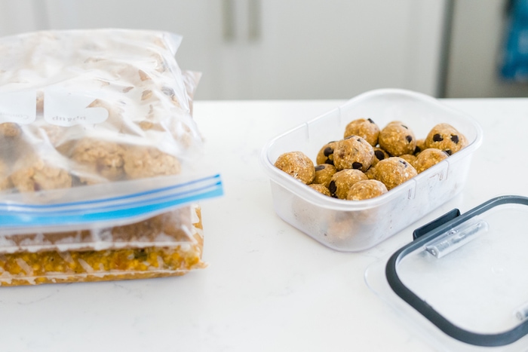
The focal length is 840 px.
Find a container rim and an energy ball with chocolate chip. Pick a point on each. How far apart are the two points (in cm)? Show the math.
Container rim: at (376, 200), depth ≈ 65.3 cm
Energy ball with chocolate chip: at (394, 172), depth ≈ 68.5 cm
Difference in the image plane ≈ 2.9 cm
Depth difference = 68.5 − 65.3 = 3.2 cm
Straight-line distance = √(difference in the image plane² + depth difference²) = √(2.9² + 3.2²) = 4.3 cm
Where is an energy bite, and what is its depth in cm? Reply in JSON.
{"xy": [39, 176], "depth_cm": 61.9}
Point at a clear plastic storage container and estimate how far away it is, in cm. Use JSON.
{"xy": [385, 206], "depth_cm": 66.8}
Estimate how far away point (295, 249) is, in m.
0.696
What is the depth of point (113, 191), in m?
0.619
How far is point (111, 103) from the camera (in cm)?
67.6
